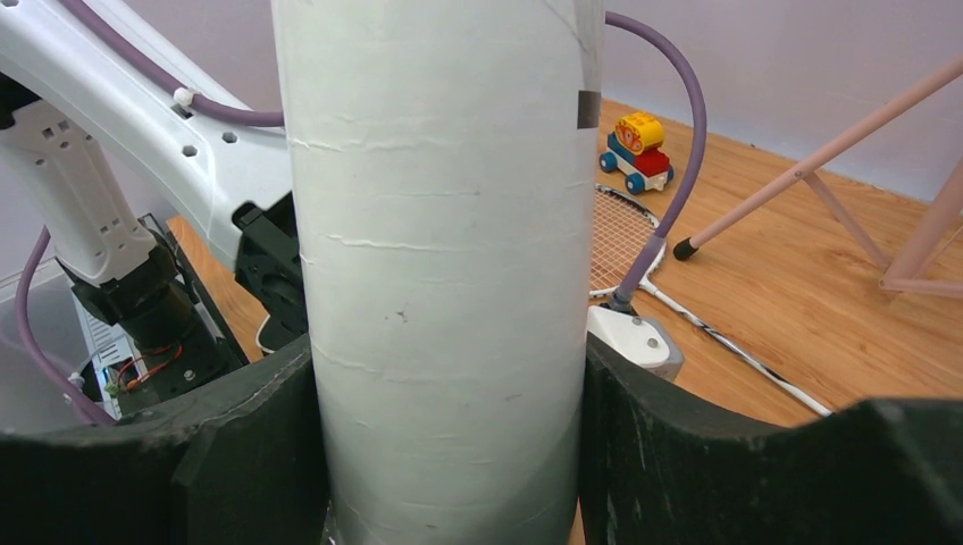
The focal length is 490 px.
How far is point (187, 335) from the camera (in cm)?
54.7
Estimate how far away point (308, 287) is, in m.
0.09
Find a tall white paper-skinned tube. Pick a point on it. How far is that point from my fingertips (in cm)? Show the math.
Where the fingertips would meet: pixel (457, 329), depth ≈ 14.9 cm
Tall white paper-skinned tube: pixel (436, 85), depth ≈ 6.7 cm
Ahead = object depth − fingertip depth = 6.7 − 14.9 = -8.2 cm
Right of the fingertips ≈ 0.0 cm
Down from the fingertips ≈ -4.4 cm
Total distance = √(ahead² + right² + down²) = √((-8.2)² + 0.0² + (-4.4)²) = 9.3 cm
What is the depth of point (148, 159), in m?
0.22
